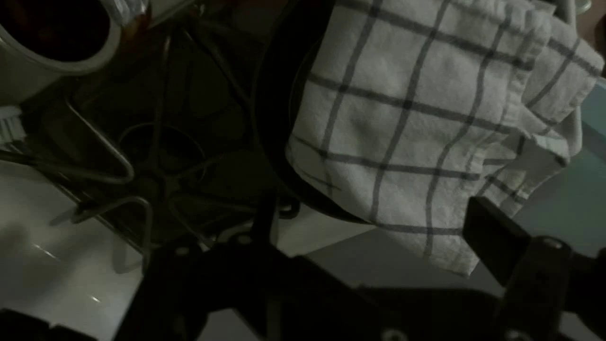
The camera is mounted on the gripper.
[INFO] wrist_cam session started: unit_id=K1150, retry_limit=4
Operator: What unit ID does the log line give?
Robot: K1150
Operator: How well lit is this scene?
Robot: Dim and dark
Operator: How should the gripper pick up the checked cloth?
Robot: Pinch a loose fold of the fabric and lift it slowly so it doesn't drag anything along.
Operator: How far is the light-rimmed open container seen at (x=78, y=66) from me, looking through this camera?
Robot: About 22.7 cm.
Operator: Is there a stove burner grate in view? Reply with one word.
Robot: Yes
